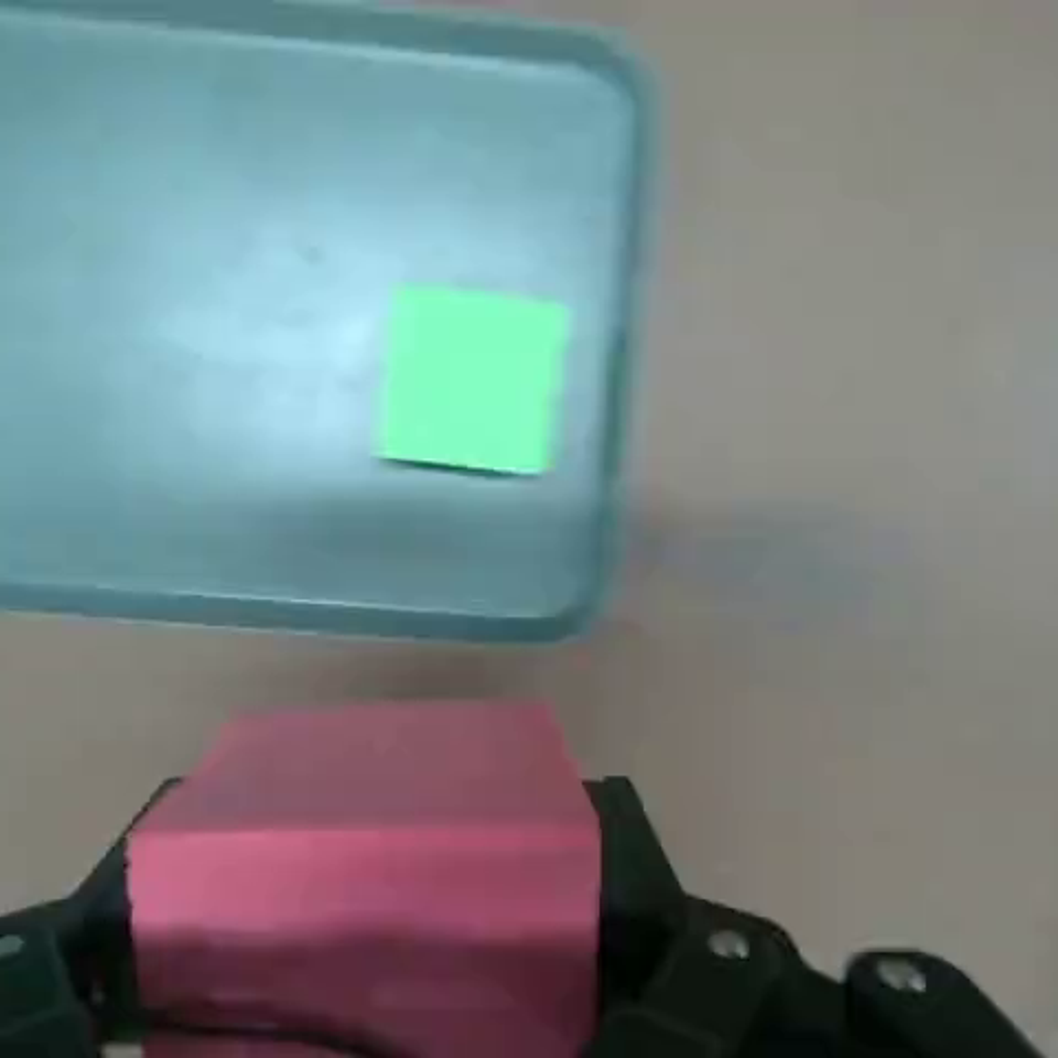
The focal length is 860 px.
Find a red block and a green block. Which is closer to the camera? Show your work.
Red block: pixel (378, 871), depth ≈ 10.5 cm
Green block: pixel (472, 391), depth ≈ 29.9 cm
Comparison: 10.5 < 29.9
Closer to the camera: red block
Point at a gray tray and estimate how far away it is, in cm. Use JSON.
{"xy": [93, 243], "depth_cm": 34.7}
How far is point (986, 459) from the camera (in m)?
0.374
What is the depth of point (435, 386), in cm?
29.8
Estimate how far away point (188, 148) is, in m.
0.343
